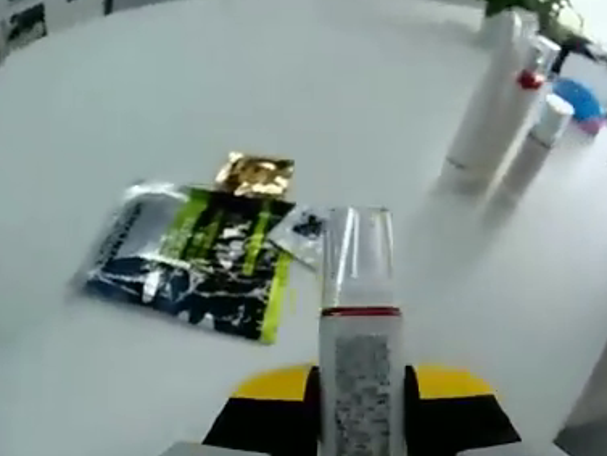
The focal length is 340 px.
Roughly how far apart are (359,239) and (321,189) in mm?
182

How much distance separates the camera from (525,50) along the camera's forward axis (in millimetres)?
215

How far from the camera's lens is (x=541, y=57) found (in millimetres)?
227

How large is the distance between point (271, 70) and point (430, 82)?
25.7cm

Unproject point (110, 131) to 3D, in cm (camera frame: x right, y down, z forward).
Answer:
(-22.6, -10.7, 33.7)

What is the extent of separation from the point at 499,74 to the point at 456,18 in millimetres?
1095

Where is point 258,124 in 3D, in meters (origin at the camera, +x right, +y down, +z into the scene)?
(-0.051, -0.111, 0.359)

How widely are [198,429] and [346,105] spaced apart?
378 mm

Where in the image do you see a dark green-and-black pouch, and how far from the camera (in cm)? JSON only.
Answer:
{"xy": [192, 263], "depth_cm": 23.5}

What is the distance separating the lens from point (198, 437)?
162mm

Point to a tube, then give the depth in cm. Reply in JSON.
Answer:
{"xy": [485, 115], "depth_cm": 24.6}

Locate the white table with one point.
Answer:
(58, 355)

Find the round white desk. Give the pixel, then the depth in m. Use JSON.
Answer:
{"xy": [123, 97], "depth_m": 0.387}

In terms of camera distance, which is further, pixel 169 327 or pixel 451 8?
pixel 451 8

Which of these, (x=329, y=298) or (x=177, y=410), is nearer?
(x=329, y=298)

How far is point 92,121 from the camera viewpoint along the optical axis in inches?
13.75

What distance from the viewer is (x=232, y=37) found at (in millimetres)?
548

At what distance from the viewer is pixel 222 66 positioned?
45.6 cm

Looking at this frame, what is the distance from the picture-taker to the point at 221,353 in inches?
7.80

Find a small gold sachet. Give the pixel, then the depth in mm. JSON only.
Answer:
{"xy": [255, 174], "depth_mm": 304}

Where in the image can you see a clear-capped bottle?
(359,373)

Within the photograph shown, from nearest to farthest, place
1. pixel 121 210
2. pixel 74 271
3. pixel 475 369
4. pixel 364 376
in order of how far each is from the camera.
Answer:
1. pixel 364 376
2. pixel 475 369
3. pixel 74 271
4. pixel 121 210

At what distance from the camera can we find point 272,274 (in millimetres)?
239
